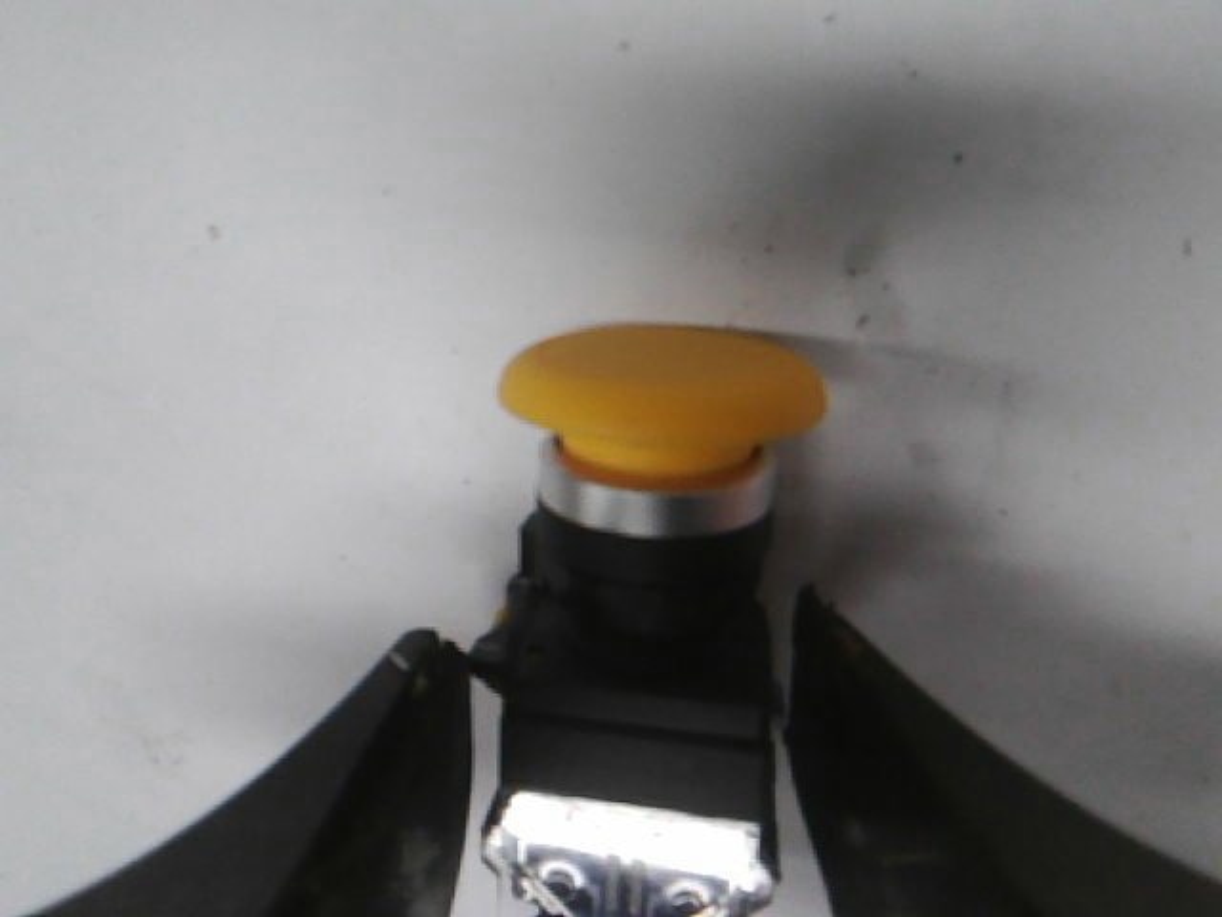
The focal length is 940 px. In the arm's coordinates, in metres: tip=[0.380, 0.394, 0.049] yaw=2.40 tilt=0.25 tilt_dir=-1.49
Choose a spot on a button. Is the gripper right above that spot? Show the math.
Button: at (650, 633)
Spot straight below the gripper: (629, 694)
Error right in the image ≈ 0.003 m
Error up in the image ≈ 0.011 m
Image right, in the arm's axes = (cos(yaw), sin(yaw)) = (cos(2.40), sin(2.40)) = (-0.737, 0.675)
Image up, in the arm's axes = (-sin(yaw), cos(yaw)) = (-0.675, -0.737)
Move = error right * image right + error up * image up = 0.003 * (-0.737, 0.675) + 0.011 * (-0.675, -0.737) = (-0.010, -0.006) m
New position = tip + move = (0.380, 0.394) + (-0.010, -0.006) = (0.370, 0.388) m
Distance to move = sqrt((-0.010)^2 + (-0.006)^2) = 0.012 m
Lined up (within 0.02 m)? 0.012 < 0.02, so yes
